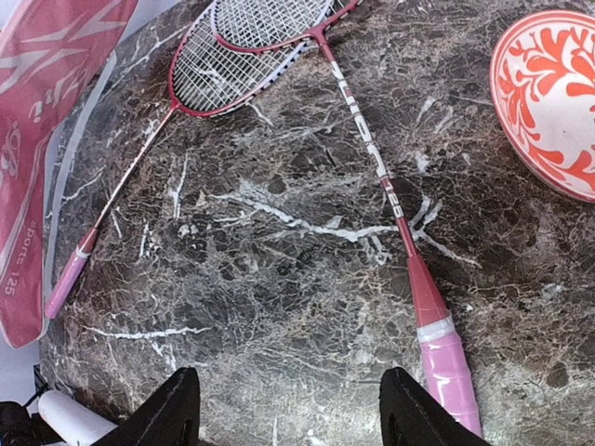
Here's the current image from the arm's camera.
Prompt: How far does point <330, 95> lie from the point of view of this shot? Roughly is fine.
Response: 24 cm

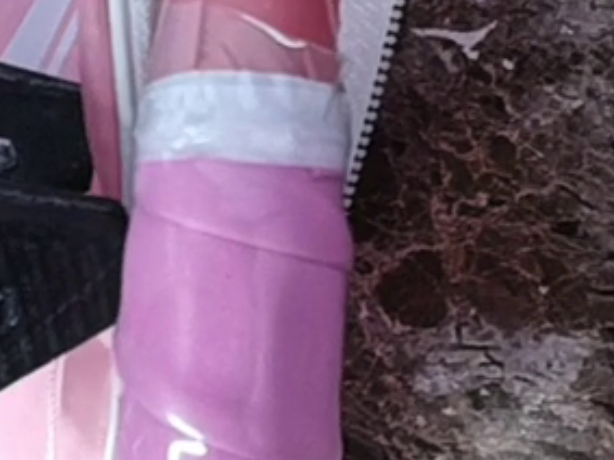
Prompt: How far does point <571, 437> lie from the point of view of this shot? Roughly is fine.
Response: 13 cm

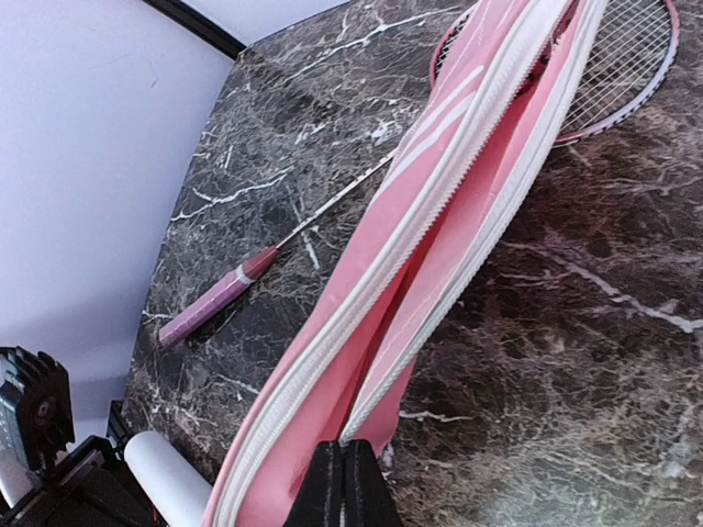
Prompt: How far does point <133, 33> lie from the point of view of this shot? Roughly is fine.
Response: 52 cm

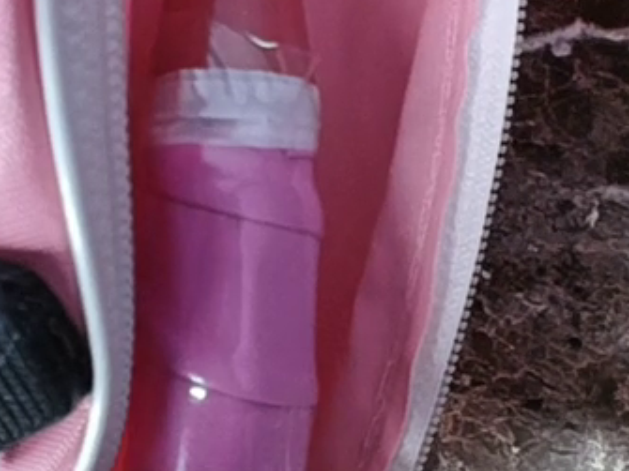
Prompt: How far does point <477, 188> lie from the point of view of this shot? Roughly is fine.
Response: 14 cm

